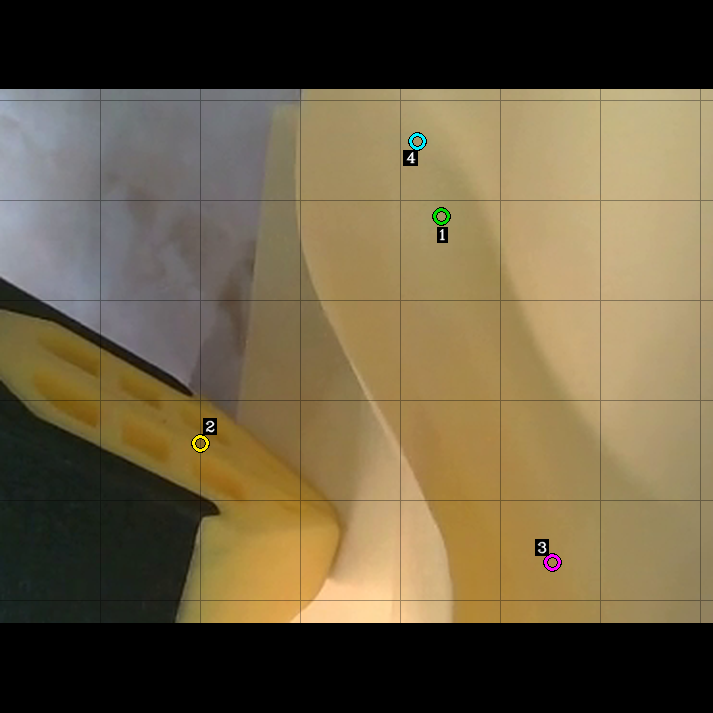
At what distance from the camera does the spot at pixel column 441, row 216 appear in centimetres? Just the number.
12.2
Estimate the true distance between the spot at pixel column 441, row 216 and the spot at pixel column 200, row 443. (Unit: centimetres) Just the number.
5.2
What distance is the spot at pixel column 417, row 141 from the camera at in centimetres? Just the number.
12.4
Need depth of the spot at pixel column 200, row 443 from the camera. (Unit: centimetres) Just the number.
11.9
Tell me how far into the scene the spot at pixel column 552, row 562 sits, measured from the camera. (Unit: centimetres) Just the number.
10.8
